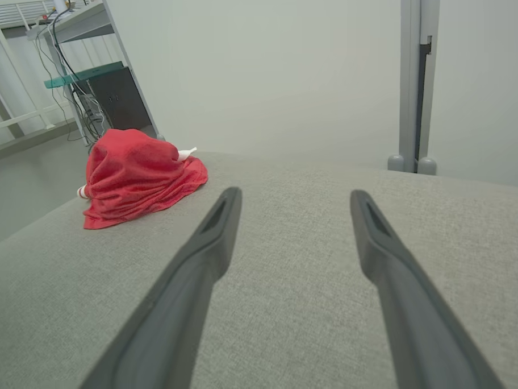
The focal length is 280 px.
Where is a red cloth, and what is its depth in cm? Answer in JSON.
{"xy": [140, 179], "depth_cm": 36.1}
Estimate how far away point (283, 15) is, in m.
0.658
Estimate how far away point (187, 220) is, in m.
0.344
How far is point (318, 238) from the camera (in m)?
0.277
